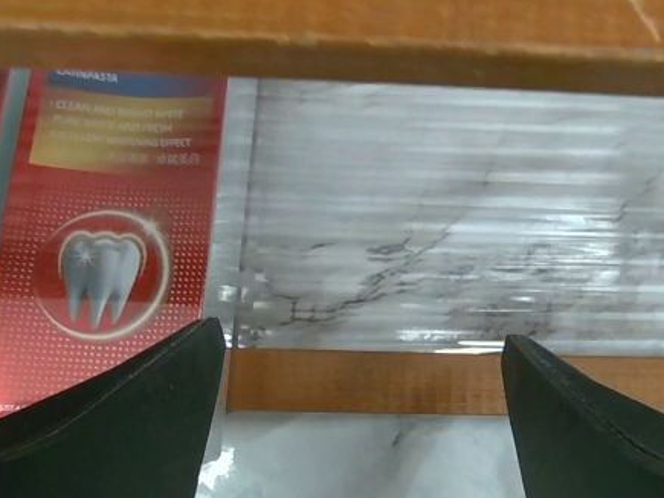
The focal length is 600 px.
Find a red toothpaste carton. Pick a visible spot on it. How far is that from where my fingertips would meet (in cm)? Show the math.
Where the fingertips would meet: pixel (353, 350), depth: about 14.9 cm
Red toothpaste carton: pixel (103, 252), depth: about 15.5 cm
Forward = object depth - fingertip depth = 15.5 - 14.9 = 0.6 cm
Right of the fingertips: about -6.6 cm
Down from the fingertips: about -2.4 cm
Total distance = sqrt(forward^2 + right^2 + down^2) = sqrt(0.6^2 + (-6.6)^2 + (-2.4)^2) = 7.0 cm
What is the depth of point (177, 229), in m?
0.157
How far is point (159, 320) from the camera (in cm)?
15.2
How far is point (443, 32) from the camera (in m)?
0.067
